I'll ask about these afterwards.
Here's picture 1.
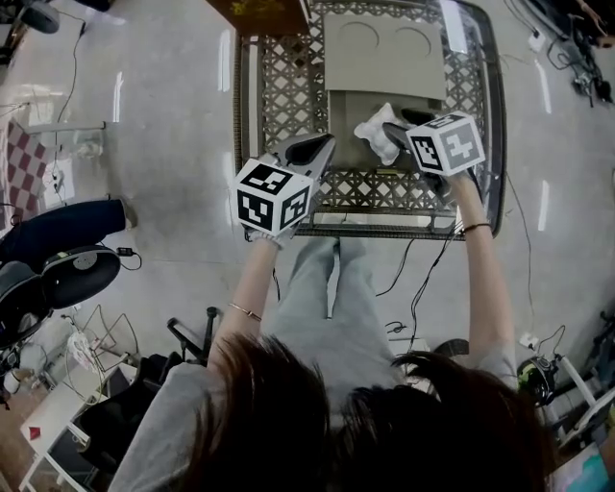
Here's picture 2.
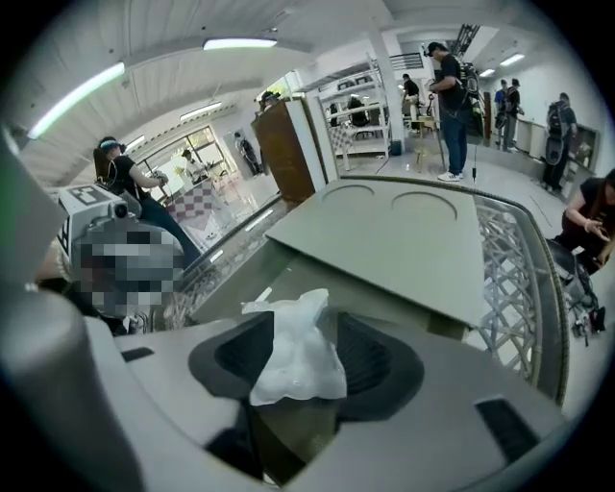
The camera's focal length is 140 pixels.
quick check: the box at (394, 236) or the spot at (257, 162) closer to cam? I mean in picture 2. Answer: The box at (394, 236).
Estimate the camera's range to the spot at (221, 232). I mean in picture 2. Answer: 209.1 centimeters.
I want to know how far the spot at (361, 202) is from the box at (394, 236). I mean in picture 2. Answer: 7.9 centimeters.
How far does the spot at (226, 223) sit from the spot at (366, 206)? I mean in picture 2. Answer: 222.9 centimeters.
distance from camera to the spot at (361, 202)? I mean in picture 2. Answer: 18.8 centimeters.
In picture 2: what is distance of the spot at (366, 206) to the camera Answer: 17.7 centimeters.
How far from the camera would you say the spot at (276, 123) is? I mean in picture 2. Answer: 23.3 centimeters.
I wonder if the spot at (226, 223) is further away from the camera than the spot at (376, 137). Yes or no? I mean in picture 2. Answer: No.
